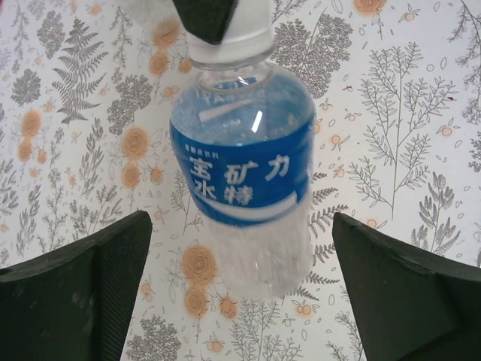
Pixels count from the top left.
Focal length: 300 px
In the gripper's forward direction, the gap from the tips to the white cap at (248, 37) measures 0.019 metres.
